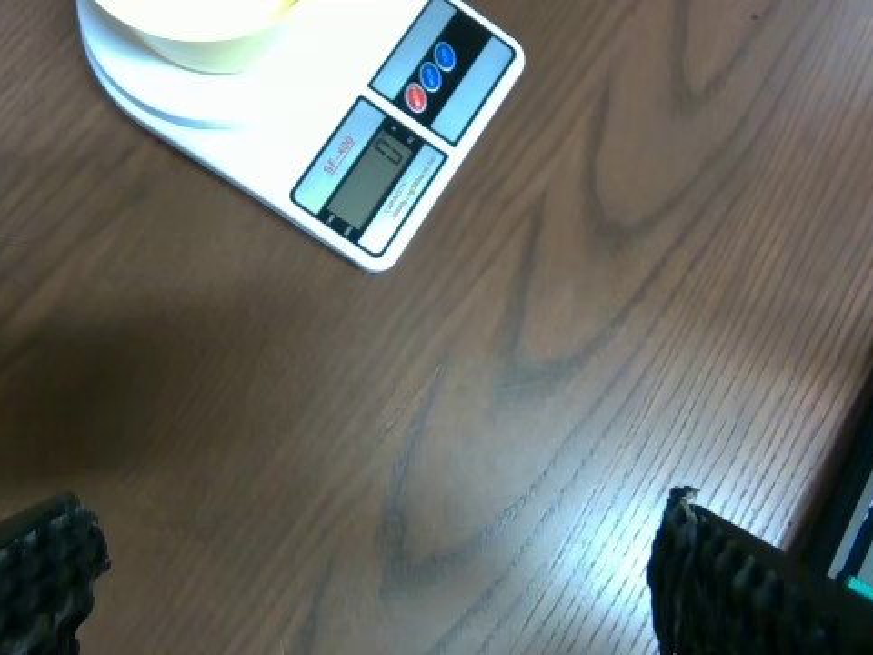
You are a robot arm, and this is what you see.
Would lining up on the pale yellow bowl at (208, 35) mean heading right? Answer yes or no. no
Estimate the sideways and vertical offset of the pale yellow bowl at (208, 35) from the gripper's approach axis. It's 7.0 cm left and 7.4 cm up in the gripper's frame.
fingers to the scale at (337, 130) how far Estimated at 24.6 cm.
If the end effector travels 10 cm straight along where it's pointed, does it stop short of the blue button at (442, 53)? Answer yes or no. yes
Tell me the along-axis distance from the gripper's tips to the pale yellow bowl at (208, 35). About 19.6 cm.
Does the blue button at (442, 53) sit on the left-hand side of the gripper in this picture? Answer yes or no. no
